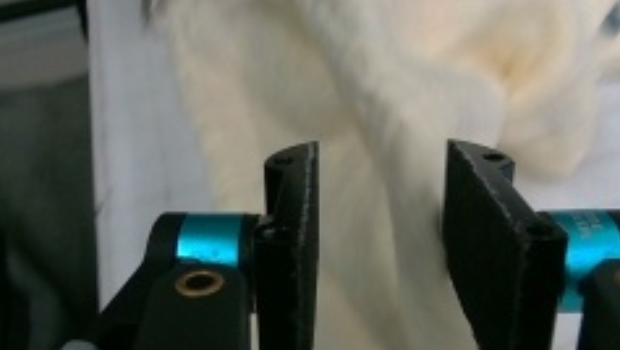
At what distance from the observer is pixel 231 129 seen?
0.235m

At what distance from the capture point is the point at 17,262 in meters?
0.309

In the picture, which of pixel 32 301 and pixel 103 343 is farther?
pixel 32 301

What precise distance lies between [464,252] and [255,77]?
16.9 centimetres

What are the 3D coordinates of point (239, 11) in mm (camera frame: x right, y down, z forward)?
(-34, -79, 274)

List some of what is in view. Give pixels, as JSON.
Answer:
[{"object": "cloth", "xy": [398, 1]}]

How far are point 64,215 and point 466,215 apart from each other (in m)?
0.279

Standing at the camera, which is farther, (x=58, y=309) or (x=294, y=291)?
(x=58, y=309)

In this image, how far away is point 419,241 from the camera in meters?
0.146

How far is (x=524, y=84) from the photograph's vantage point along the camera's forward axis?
19.1 centimetres

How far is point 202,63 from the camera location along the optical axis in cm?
26.0

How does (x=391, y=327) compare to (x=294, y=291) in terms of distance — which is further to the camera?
(x=391, y=327)

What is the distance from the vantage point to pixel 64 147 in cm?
33.5

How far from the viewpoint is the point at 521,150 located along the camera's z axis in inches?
7.69

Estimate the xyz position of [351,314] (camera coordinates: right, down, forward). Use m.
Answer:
(0.013, 0.044, 0.179)

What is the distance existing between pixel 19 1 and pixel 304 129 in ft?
4.697

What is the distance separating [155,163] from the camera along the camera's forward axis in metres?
0.229

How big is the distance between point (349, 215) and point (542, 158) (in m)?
0.071
